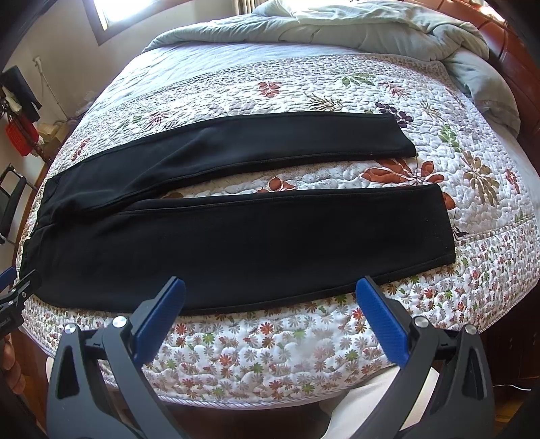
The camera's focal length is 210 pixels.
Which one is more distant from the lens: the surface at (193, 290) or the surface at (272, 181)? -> The surface at (272, 181).
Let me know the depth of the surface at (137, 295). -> 214 millimeters.
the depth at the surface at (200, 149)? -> 299 millimeters.
